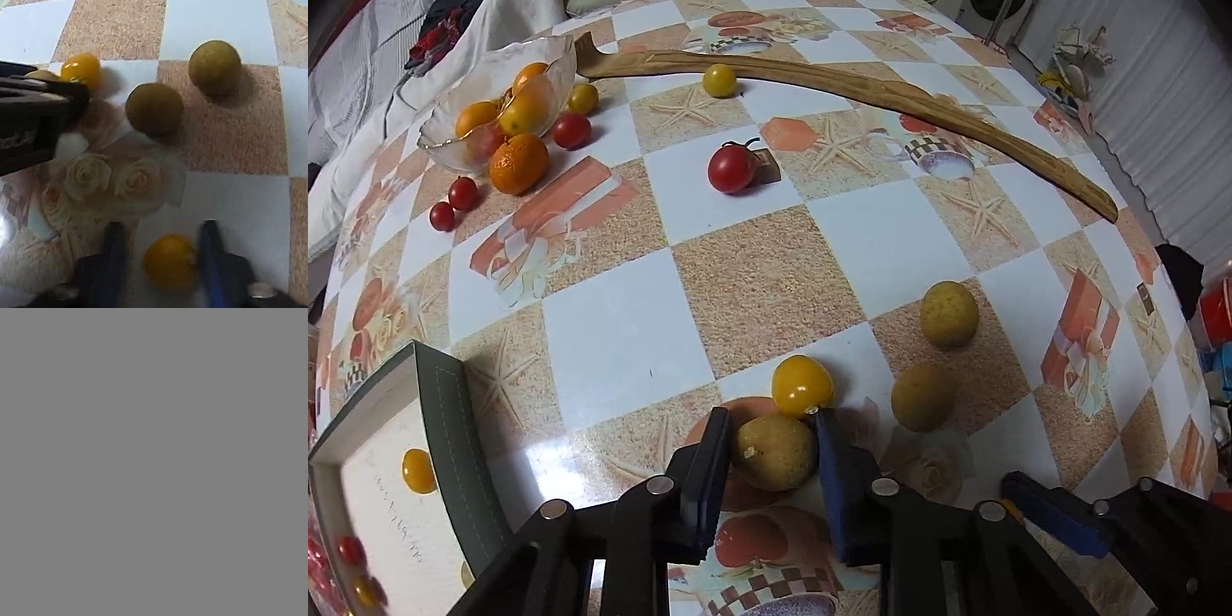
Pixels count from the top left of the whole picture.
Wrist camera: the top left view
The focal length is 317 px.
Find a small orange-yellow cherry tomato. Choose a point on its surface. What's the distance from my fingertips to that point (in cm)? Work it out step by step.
Where the fingertips would meet: pixel (163, 239), depth: about 12.9 cm
Small orange-yellow cherry tomato: pixel (172, 261), depth: about 11.0 cm
Forward = object depth - fingertip depth = 11.0 - 12.9 = -1.9 cm
Right of the fingertips: about 0.3 cm
Down from the fingertips: about 0.3 cm
Straight-line distance = sqrt(forward^2 + right^2 + down^2) = sqrt((-1.9)^2 + 0.3^2 + 0.3^2) = 1.9 cm
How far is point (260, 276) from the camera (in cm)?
11.9
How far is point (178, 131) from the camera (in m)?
0.150
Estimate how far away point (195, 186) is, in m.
0.138
